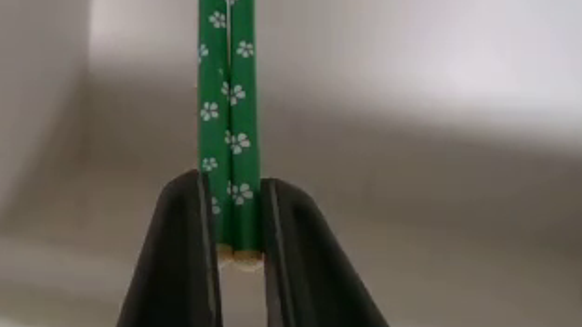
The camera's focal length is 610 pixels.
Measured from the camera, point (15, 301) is 10.0 inches away.
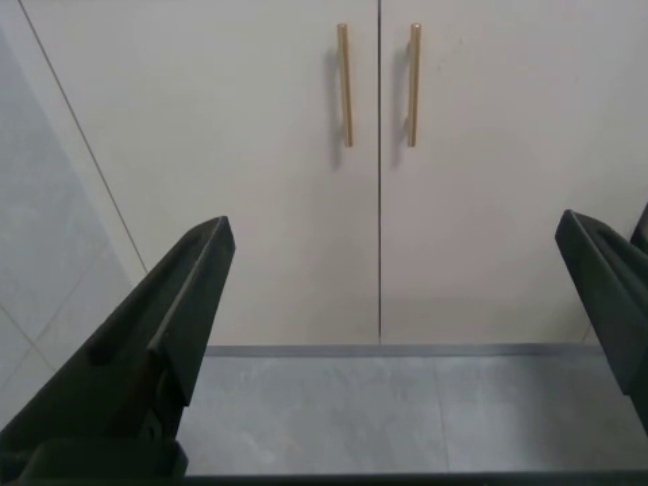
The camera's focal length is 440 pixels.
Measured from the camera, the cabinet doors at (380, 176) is 25.4 inches away.
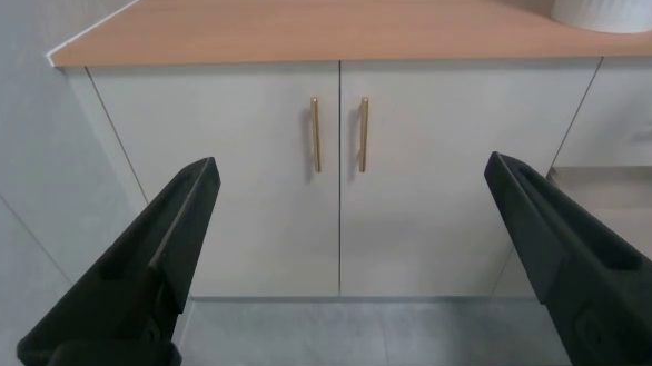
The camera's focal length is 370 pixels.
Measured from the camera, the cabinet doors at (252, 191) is 29.5 inches away.
